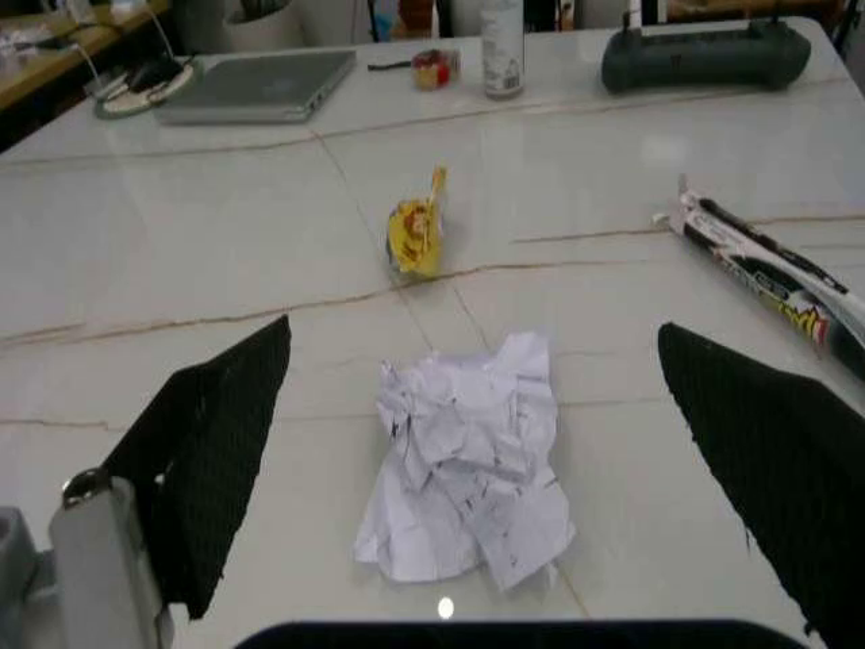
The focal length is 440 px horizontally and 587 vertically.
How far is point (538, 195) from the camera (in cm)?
44.8
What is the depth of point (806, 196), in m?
0.38
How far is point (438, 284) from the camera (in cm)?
39.5
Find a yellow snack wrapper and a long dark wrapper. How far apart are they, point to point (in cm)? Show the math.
Yellow snack wrapper: pixel (416, 231), depth ≈ 41.6 cm
Long dark wrapper: pixel (764, 264), depth ≈ 31.1 cm
Offset across the image ≈ 25.5 cm
Depth offset = 41.6 - 31.1 = 10.5 cm
Distance = √(offset across the image² + depth offset²) = √(25.5² + 10.5²) = 27.6 cm
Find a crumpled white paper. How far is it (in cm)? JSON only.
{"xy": [466, 459], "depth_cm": 23.4}
